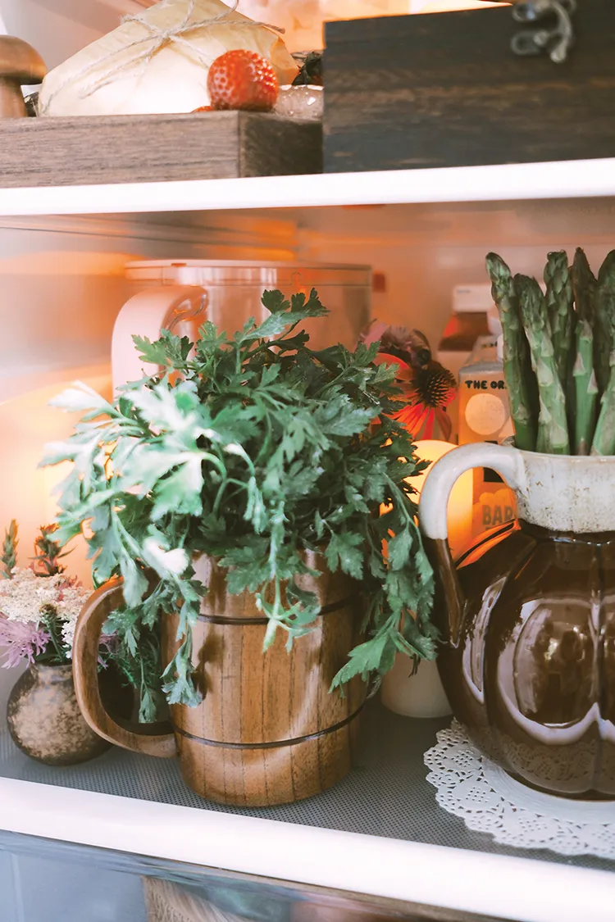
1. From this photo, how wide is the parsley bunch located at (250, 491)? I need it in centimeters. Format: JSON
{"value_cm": 22.2}
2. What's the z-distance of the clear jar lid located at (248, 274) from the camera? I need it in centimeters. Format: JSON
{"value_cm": 84.1}
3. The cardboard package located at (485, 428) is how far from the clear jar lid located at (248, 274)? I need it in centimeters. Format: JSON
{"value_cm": 19.6}
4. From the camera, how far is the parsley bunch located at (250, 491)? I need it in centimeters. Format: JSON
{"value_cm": 61.9}
